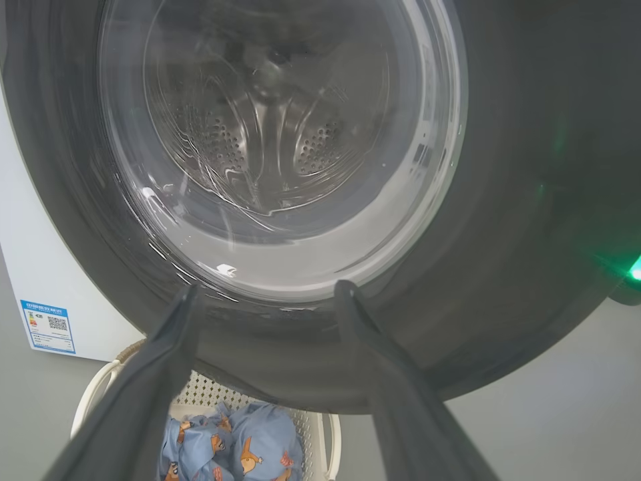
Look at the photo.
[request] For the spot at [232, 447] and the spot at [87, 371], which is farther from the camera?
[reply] spot at [87, 371]
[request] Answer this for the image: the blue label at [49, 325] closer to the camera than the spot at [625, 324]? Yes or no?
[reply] yes
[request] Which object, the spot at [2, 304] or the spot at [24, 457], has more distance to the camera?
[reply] spot at [2, 304]
